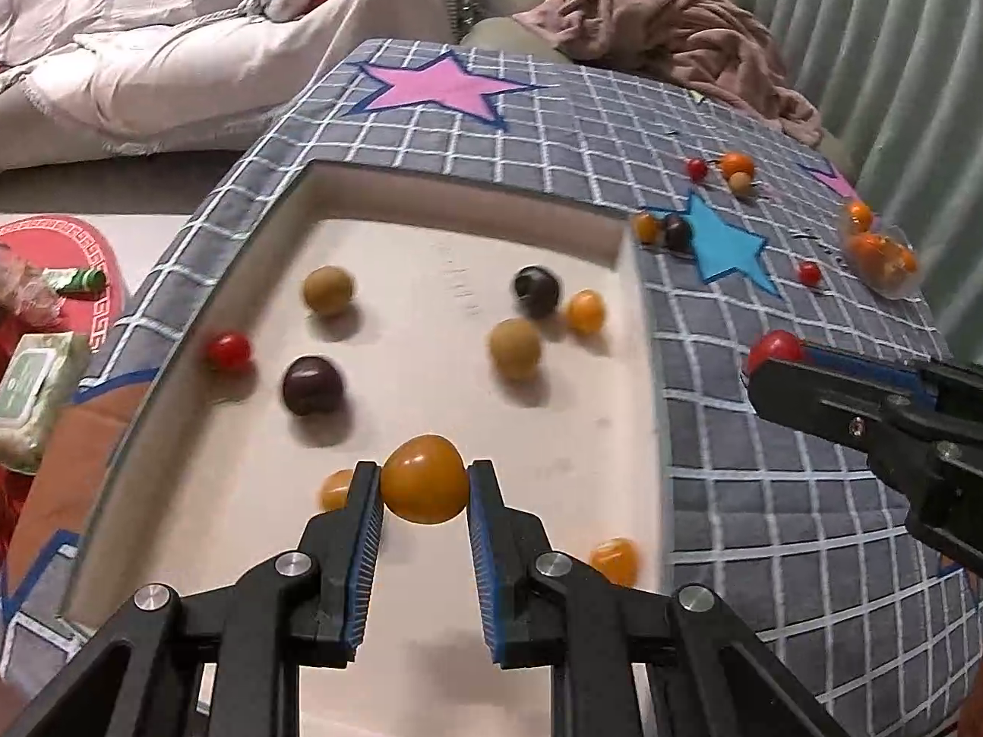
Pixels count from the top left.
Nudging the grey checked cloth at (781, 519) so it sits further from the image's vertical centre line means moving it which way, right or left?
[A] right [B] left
[A] right
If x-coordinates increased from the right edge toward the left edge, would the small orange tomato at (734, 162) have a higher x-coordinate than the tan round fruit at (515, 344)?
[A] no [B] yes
[A] no
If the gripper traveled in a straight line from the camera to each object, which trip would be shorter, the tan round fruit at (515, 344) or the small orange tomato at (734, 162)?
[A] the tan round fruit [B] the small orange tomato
[A] the tan round fruit
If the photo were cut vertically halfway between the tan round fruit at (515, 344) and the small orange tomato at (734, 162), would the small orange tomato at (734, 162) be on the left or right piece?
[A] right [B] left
[A] right
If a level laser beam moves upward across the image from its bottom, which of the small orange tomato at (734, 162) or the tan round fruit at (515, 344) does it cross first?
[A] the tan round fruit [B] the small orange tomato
[A] the tan round fruit
